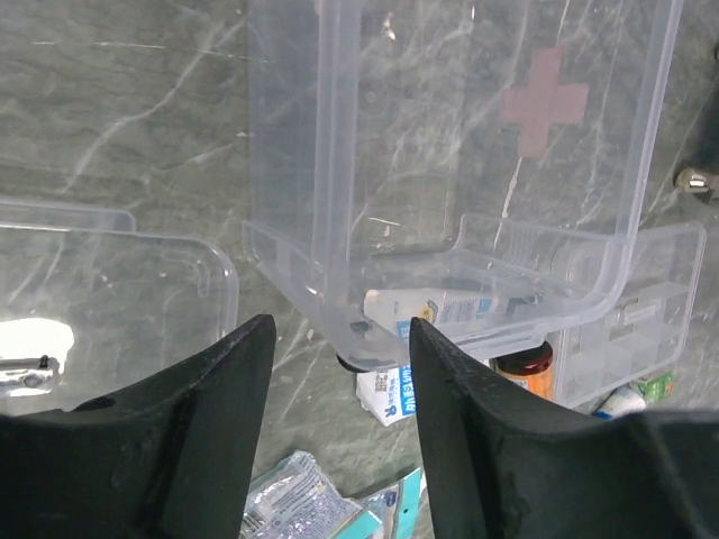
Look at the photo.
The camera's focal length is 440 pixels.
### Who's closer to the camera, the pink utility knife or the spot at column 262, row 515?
Pink utility knife not found

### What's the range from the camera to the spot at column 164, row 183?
8.6in

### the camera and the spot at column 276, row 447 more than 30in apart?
No

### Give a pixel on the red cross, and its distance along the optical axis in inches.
column 545, row 101, 12.9in

